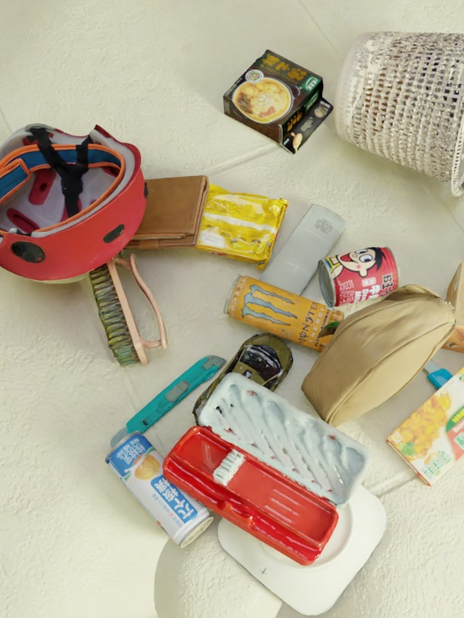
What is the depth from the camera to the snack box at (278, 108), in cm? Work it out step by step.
Opposite edges: (240, 76), (321, 124)
Actual span parallel to the image plane ≈ 13.7 cm
Span in the image = √((321 - 240)² + (124 - 76)²) = 94 px
Focal length ≈ 790 px
Distance = focal length × actual span / span in the image = 790 × 13.7 / 94 = 115.1 cm
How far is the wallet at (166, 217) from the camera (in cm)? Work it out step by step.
Opposite edges: (125, 247), (207, 177)
Actual span parallel to the image plane ≈ 14.3 cm
Span in the image = √((207 - 125)² + (247 - 177)²) = 108 px
Distance = focal length × actual span / span in the image = 790 × 14.3 / 108 = 104.6 cm
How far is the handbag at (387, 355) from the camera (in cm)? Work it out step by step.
Opposite edges: (316, 412), (435, 293)
Actual span parallel to the image plane ≈ 19.4 cm
Span in the image = √((435 - 316)² + (412 - 293)²) = 168 px
Distance = focal length × actual span / span in the image = 790 × 19.4 / 168 = 91.2 cm
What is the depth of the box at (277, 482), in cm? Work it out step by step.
Opposite edges: (178, 440), (333, 532)
Actual span parallel to the image plane ≈ 20.5 cm
Span in the image = √((333 - 178)² + (532 - 440)²) = 180 px
Distance = focal length × actual span / span in the image = 790 × 20.5 / 180 = 90.0 cm
